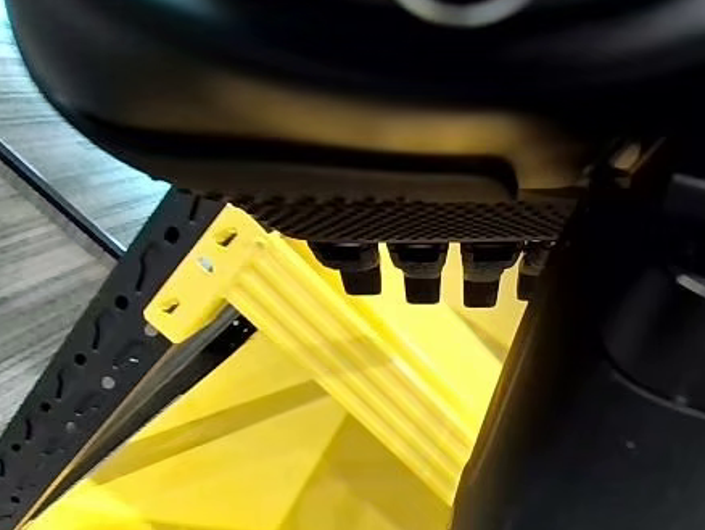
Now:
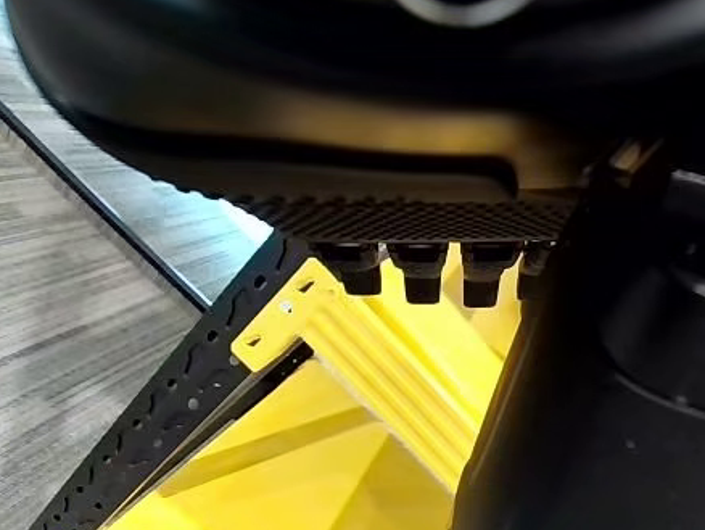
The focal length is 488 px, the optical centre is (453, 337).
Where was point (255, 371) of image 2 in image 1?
[177, 342]
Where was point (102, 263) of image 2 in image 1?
[21, 227]
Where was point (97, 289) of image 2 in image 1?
[17, 256]
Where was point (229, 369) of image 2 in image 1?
[146, 341]
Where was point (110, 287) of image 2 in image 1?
[32, 254]
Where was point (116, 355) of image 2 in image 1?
[44, 328]
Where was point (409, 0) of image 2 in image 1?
on the gripper
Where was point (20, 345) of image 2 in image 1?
out of view
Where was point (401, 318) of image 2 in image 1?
hidden
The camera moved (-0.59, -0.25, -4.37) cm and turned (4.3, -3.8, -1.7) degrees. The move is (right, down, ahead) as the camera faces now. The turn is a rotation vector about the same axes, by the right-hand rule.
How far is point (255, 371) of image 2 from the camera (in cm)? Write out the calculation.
In image 1: (177, 342)
Lens distortion: small
Without the rotation = (177, 342) rotated by (-4.3, 3.8, 1.7) degrees = (217, 370)
Shift in x = 217 - 255 = -38 px
Pixels from centre = 217 - 453 = -236 px
Depth = (focal length · move right - pixels from centre · move ahead) / shift = (488 · (-0.59) - (-236) · (-4.37)) / (-38) = (-287.92 - 1031.32) / (-38) = -1319.24 / (-38) = 34.7 cm
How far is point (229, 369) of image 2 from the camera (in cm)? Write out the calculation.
In image 1: (146, 341)
Lens distortion: small
Without the rotation = (146, 341) rotated by (-4.3, 3.8, 1.7) degrees = (188, 369)
Shift in x = 188 - 229 = -41 px
Pixels from centre = 188 - 453 = -265 px
Depth = (focal length · move right - pixels from centre · move ahead) / shift = (488 · (-0.59) - (-265) · (-4.37)) / (-41) = (-287.92 - 1158.05) / (-41) = -1445.97 / (-41) = 35.3 cm
